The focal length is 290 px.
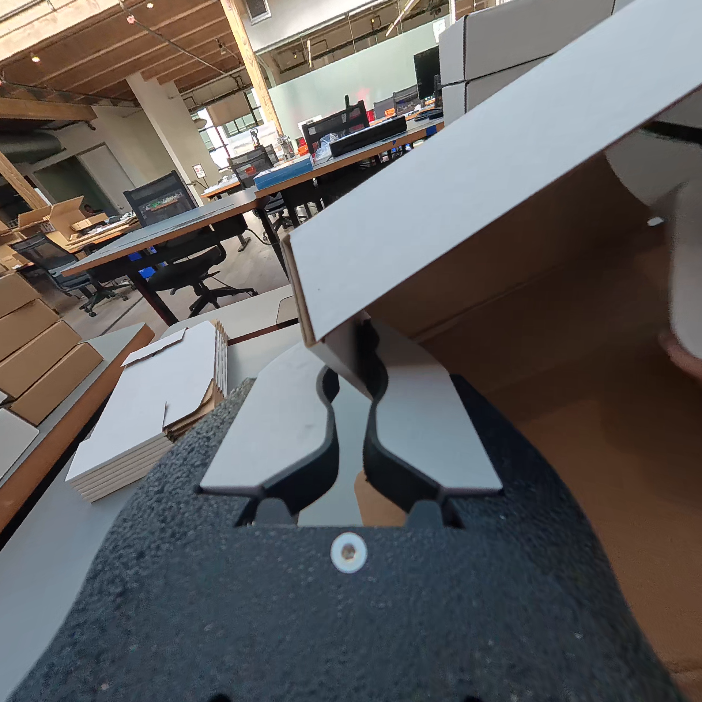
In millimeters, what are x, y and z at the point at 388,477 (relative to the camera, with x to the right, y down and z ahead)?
(9, 30, 70)

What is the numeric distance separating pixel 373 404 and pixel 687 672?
18.2cm

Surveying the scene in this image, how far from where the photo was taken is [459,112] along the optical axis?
15.21 inches

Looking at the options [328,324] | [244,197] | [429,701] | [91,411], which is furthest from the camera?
[244,197]

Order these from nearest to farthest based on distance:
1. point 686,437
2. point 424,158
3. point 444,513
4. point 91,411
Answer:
1. point 444,513
2. point 424,158
3. point 686,437
4. point 91,411

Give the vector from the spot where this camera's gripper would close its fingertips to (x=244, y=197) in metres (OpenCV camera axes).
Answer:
(-0.639, -0.908, 1.618)

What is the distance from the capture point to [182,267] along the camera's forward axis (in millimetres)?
2186

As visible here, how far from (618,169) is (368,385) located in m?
0.098

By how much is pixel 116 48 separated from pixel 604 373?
8015 mm

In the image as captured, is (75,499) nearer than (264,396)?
No

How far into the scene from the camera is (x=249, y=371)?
1.366ft

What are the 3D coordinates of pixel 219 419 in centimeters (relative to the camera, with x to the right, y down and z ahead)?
(-3.5, 1.8, 7.8)

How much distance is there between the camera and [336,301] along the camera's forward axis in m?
0.086

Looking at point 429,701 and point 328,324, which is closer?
point 429,701

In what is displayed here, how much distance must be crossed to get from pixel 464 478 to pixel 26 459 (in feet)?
1.747

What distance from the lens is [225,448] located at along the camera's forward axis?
7.0 centimetres

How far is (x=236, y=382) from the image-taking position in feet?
1.335

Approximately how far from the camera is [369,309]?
15.2 cm

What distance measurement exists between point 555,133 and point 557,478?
0.080 m

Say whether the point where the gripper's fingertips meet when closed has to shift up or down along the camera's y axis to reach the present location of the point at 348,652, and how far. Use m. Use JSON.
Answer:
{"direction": "down", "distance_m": 0.051}

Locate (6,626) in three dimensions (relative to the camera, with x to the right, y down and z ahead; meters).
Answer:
(-0.278, 0.222, 0.237)

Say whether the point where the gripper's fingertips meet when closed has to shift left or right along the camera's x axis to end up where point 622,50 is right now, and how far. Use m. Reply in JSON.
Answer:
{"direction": "right", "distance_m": 0.069}

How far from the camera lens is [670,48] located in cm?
6.6

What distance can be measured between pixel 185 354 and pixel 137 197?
251.6 centimetres

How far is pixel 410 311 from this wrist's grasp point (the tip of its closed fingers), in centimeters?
4.7

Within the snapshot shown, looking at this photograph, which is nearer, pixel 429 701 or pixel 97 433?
pixel 429 701

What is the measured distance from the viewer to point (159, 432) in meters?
0.300
